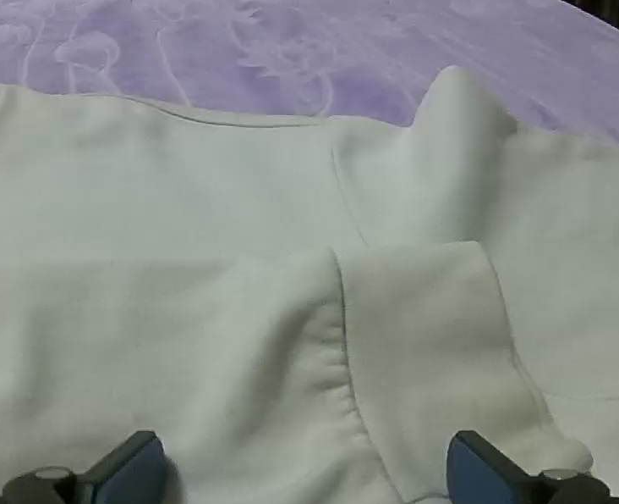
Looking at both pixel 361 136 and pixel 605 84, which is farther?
pixel 605 84

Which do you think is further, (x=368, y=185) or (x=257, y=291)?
(x=368, y=185)

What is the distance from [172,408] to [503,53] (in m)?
0.438

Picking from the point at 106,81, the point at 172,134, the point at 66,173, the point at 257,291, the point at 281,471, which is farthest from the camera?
the point at 106,81

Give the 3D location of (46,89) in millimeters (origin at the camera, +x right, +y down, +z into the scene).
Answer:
(-146, -92, 324)

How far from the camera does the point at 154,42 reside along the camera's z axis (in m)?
0.412

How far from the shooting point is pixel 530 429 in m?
0.147

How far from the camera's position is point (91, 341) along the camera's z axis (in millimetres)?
157

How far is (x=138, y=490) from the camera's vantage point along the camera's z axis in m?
0.113

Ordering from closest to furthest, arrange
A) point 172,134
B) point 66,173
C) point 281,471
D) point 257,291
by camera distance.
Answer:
point 281,471, point 257,291, point 66,173, point 172,134

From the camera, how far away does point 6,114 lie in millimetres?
265

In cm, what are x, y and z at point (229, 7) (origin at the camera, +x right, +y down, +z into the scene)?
(-7.1, -22.0, 53.8)

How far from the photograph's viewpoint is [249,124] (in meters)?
0.289

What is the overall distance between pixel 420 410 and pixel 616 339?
0.076 meters

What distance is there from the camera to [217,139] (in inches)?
10.75

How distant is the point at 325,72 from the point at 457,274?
226mm

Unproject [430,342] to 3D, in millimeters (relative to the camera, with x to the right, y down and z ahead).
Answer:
(33, 24, 169)

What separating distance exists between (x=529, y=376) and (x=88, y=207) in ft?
0.510

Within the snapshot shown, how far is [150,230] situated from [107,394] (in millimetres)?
76

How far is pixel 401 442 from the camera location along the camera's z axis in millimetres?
138

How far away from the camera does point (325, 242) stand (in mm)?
210

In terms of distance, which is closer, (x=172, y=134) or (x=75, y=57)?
(x=172, y=134)

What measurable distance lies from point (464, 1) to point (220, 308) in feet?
2.043
